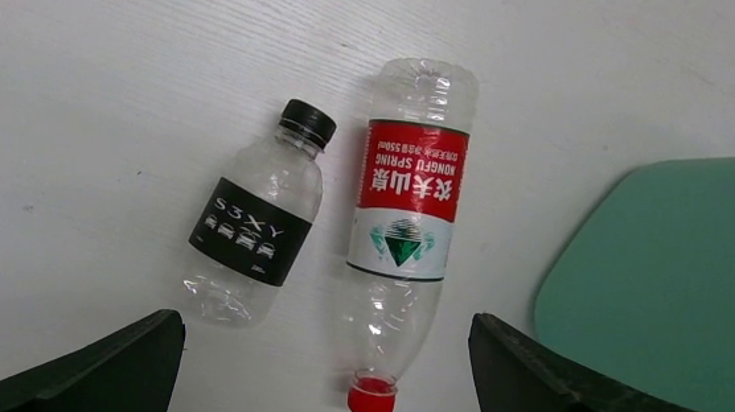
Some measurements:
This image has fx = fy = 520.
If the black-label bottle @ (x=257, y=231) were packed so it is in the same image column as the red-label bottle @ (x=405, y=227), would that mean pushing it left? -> no
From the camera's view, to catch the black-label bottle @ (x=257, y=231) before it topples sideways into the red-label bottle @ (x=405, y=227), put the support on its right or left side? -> right
